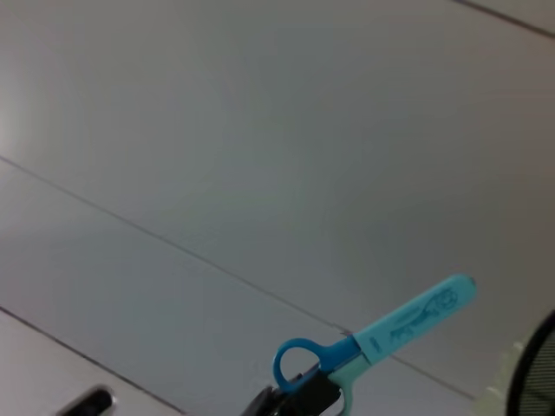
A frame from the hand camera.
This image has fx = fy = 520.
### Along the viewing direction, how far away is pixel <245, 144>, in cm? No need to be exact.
56 cm

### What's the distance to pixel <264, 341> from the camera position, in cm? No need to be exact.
73 cm

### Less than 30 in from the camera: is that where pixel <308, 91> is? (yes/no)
yes

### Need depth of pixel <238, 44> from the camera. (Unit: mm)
499 mm

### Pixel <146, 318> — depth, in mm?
825 mm

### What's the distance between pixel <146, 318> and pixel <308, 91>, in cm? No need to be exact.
49 cm

